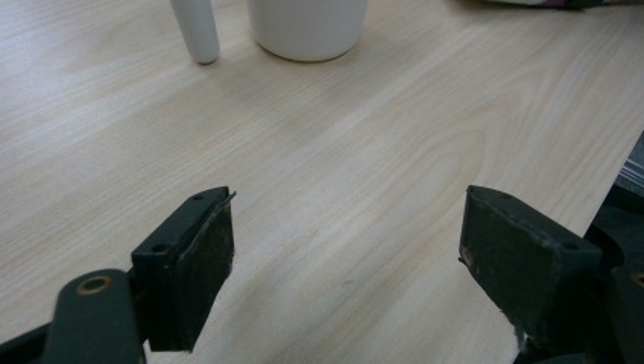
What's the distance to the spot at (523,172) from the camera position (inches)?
6.4 inches
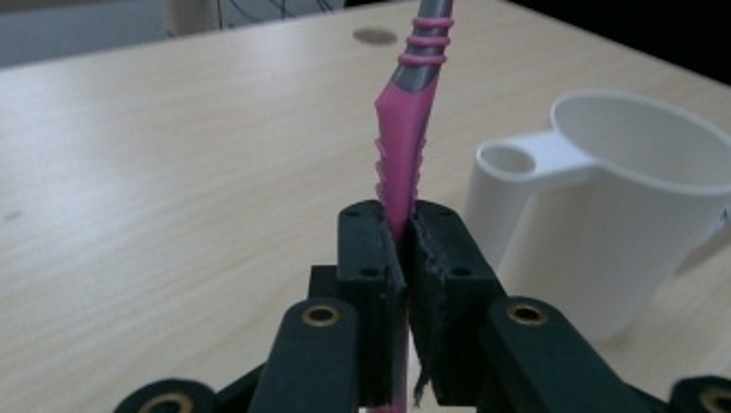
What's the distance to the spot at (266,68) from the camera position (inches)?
16.8 inches
